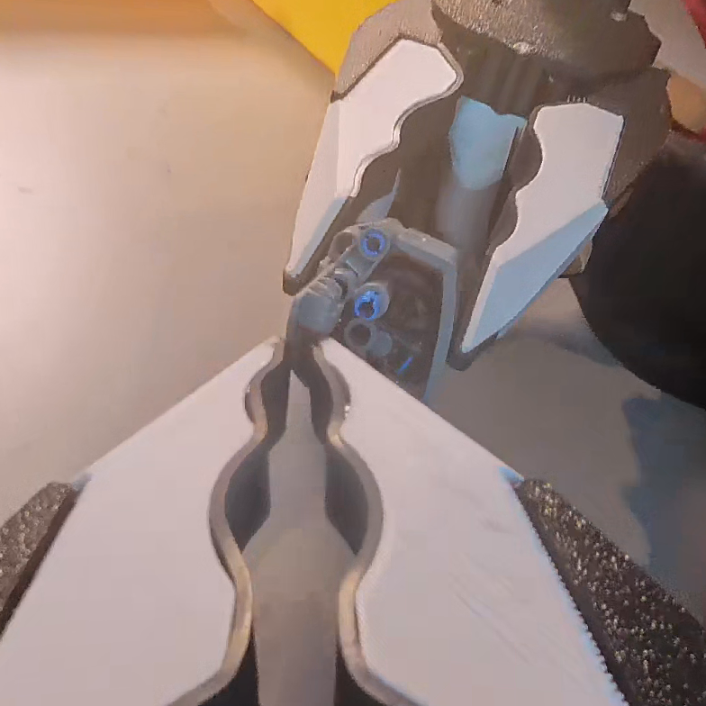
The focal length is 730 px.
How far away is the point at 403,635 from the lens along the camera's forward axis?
7.3 centimetres

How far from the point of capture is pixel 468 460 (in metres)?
0.101

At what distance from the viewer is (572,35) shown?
0.800 ft

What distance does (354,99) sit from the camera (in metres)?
0.216

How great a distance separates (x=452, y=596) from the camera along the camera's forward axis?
79mm
